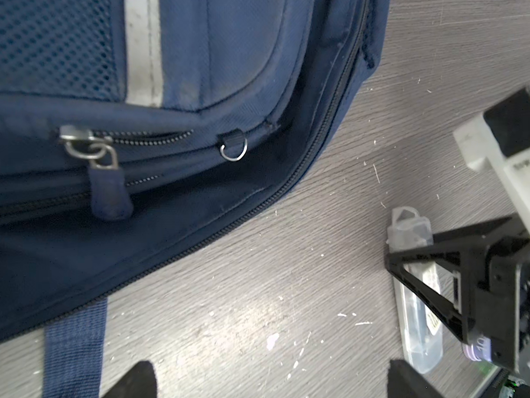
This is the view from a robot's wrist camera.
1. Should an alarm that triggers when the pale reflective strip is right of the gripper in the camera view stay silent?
Yes
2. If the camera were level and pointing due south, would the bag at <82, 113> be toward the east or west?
East
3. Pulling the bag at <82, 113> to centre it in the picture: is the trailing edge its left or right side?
Left
